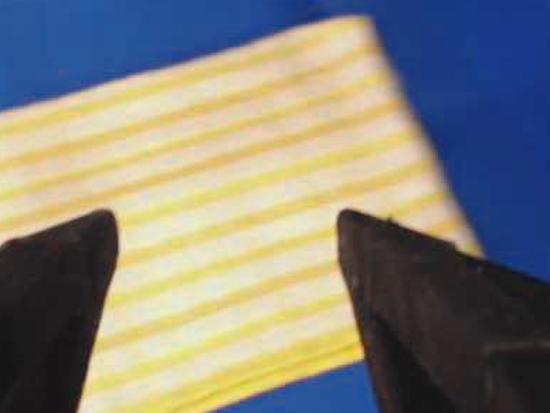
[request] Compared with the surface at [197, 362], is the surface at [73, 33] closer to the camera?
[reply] no
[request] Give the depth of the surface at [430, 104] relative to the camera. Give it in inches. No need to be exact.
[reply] about 14 inches
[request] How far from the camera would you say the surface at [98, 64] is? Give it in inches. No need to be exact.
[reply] about 15 inches
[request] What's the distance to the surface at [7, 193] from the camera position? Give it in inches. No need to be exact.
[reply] about 14 inches
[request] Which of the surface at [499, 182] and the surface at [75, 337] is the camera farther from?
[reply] the surface at [499, 182]
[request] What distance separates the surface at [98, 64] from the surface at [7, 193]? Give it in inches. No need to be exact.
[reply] about 3 inches
